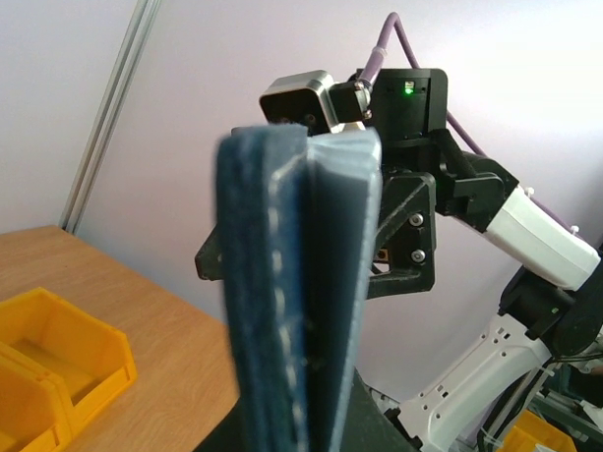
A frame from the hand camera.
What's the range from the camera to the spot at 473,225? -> About 0.339 metres
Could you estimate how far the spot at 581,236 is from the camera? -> About 0.691 metres
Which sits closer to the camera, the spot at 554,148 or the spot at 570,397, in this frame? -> The spot at 554,148
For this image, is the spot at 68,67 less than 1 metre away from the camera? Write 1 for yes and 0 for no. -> 1
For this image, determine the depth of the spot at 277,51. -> About 0.749 metres
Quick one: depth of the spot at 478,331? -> About 0.756 metres
